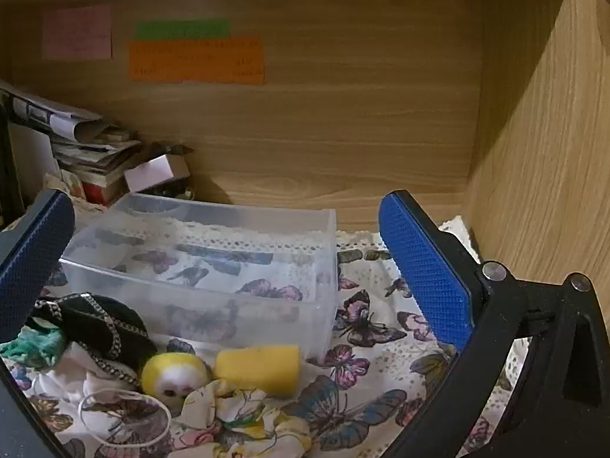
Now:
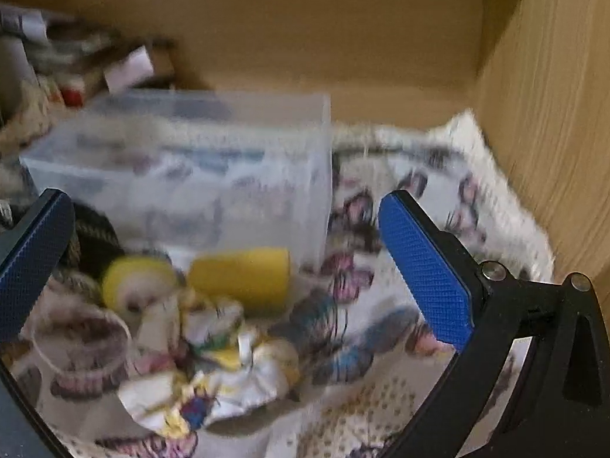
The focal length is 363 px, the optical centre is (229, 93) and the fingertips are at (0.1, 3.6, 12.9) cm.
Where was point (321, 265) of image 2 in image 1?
[324, 357]
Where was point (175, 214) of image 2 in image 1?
[194, 311]
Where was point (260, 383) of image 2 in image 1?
[283, 448]
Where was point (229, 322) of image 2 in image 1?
[255, 404]
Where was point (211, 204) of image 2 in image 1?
[226, 303]
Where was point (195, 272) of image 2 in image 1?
[220, 364]
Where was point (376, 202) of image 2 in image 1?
[372, 300]
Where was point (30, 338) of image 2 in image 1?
[75, 415]
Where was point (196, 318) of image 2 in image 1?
[228, 402]
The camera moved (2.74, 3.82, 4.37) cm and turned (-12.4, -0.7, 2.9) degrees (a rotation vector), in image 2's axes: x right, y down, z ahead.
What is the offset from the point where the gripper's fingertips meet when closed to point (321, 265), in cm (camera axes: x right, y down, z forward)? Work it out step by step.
In image 1: (324, 357)
Lens distortion: too large to triangulate
Estimated depth ≈ 23.8 cm
Right of the camera ≈ 6.7 cm
Down from the camera ≈ 12.6 cm
Offset = (right, down, depth) − fingertips = (6.7, 12.6, 23.8) − (0.1, 3.6, 12.9) = (6.6, 9.0, 10.9) cm
Would closing now pinch that exact spot? no
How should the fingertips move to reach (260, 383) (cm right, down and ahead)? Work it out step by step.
In image 1: (283, 448)
Lens distortion: too large to triangulate
Estimated depth ≈ 12.0 cm
Right of the camera ≈ 1.3 cm
Down from the camera ≈ 12.7 cm
Offset = (right, down, depth) − fingertips = (1.3, 12.7, 12.0) − (0.1, 3.6, 12.9) = (1.2, 9.1, -0.9) cm
Would closing now pinch that exact spot? no
